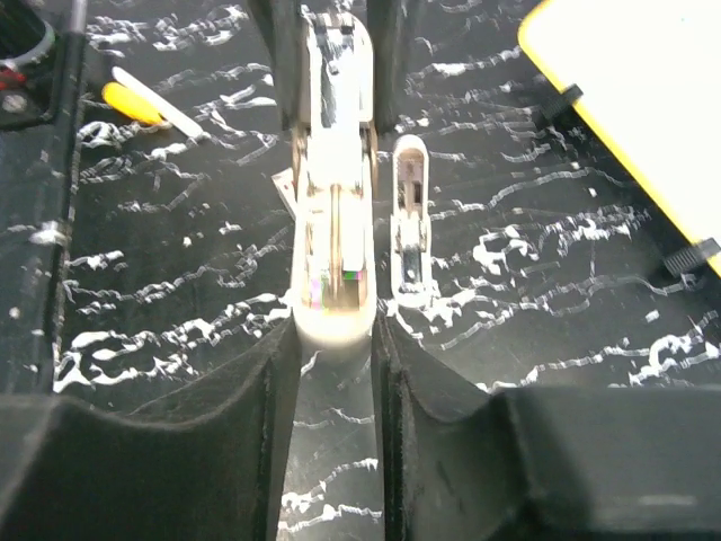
(1) What depth does the camera see point (x=192, y=326) at? Use meters.
Solution: 0.315
(2) Say how far point (x=77, y=241) is from point (x=20, y=79). Use meters.
Solution: 0.209
(3) What depth does the camera see point (x=537, y=44) at? Use meters.
Solution: 0.360
(4) Distance from camera: which is greater, point (x=110, y=309) or point (x=266, y=80)?
Solution: point (x=266, y=80)
(5) Measure point (x=537, y=44) to point (x=266, y=80), straight line. Use meters.
Solution: 0.239
